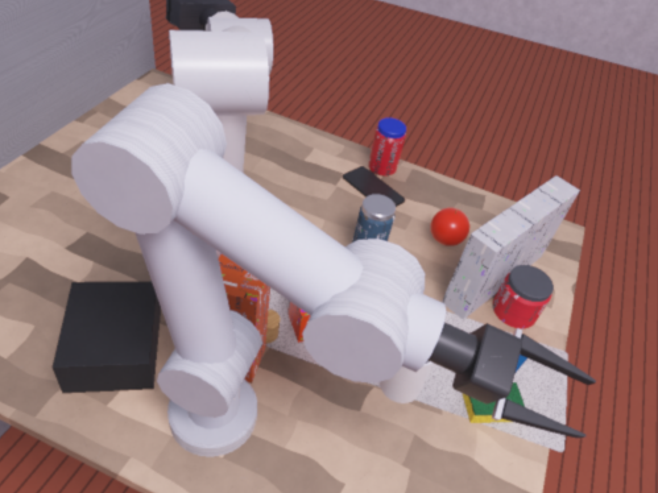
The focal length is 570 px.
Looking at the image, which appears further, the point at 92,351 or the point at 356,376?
the point at 92,351

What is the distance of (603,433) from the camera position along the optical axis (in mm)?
1780

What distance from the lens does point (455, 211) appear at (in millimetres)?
1174

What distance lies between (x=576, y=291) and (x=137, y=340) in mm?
1839

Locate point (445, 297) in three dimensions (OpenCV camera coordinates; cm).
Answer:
(22.2, 9.7, 108.7)

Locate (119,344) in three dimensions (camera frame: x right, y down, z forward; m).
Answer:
(-0.314, 0.147, 0.861)

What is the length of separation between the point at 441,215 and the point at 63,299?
2.399ft

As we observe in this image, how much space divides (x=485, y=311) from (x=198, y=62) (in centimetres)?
71.7

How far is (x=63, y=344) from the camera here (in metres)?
0.849

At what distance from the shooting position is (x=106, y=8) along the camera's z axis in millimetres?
1318

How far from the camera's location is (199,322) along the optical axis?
2.168 ft

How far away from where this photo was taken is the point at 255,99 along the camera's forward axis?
692mm

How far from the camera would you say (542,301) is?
1025 millimetres

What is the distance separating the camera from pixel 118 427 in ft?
2.777

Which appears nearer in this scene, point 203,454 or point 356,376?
point 356,376

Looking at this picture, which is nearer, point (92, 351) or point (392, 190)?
point (92, 351)

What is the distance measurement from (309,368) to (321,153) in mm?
610
